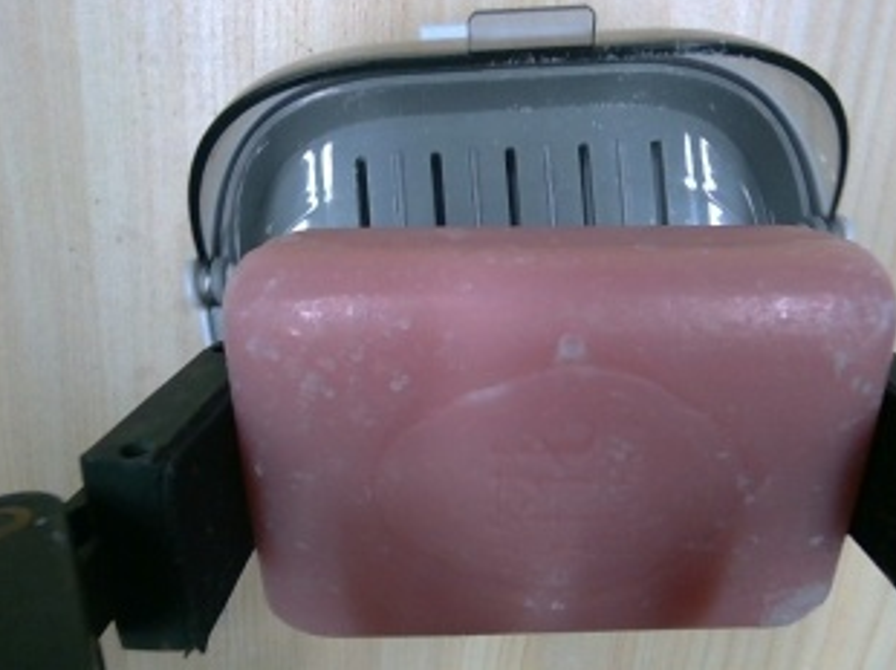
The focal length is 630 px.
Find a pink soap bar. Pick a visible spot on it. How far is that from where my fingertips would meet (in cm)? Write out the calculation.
Where the fingertips would meet: pixel (537, 359), depth ≈ 11.2 cm
Pink soap bar: pixel (559, 408), depth ≈ 7.1 cm
Ahead = object depth - fingertip depth = 7.1 - 11.2 = -4.1 cm
Right of the fingertips ≈ -0.1 cm
Down from the fingertips ≈ 0.3 cm
Total distance = √(ahead² + right² + down²) = √((-4.1)² + (-0.1)² + 0.3²) = 4.1 cm
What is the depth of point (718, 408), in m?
0.07
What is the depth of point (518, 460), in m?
0.07
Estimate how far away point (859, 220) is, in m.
0.18
